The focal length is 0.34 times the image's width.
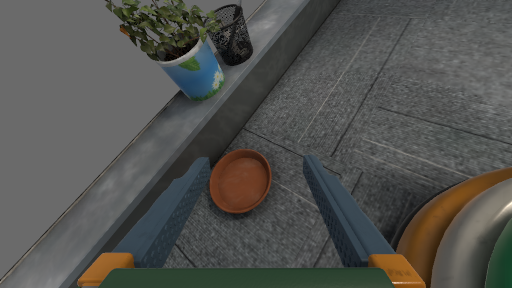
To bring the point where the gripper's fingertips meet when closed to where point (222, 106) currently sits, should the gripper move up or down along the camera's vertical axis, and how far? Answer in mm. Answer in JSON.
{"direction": "up", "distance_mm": 105}

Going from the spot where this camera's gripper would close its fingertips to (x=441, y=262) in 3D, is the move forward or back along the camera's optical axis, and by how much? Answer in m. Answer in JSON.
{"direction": "forward", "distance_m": 0.023}

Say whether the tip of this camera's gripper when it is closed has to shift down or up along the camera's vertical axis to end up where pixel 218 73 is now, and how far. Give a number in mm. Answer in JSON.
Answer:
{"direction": "up", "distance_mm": 171}

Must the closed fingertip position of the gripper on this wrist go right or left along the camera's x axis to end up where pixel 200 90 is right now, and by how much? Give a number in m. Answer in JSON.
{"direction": "left", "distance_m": 0.118}

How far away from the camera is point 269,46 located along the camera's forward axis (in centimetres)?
48.2

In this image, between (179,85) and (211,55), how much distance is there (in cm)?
9.1

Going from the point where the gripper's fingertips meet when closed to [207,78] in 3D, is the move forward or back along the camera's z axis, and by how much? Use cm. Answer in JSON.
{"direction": "forward", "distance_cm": 22.4}

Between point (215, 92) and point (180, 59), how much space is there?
0.103 meters

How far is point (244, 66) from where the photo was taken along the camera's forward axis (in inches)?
17.76

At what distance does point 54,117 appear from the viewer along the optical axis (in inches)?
12.57

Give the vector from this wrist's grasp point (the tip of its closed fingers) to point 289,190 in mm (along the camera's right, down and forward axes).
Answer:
(72, 82, 243)

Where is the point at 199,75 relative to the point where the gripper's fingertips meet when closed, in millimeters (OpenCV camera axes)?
(-112, -154, 210)

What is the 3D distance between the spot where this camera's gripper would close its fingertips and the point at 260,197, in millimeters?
262

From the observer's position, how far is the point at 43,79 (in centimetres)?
29.3

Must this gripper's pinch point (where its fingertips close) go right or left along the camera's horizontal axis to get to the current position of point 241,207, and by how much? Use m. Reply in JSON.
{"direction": "left", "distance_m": 0.032}

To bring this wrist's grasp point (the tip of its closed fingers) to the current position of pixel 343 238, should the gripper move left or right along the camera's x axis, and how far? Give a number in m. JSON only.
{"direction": "right", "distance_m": 0.038}

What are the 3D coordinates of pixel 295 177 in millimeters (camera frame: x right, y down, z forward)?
(87, 74, 420)

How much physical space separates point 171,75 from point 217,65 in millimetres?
97

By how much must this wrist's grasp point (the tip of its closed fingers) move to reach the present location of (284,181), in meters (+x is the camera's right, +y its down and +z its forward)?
(0.063, 0.065, 0.256)

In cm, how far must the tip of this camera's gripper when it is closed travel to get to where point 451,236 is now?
21.6
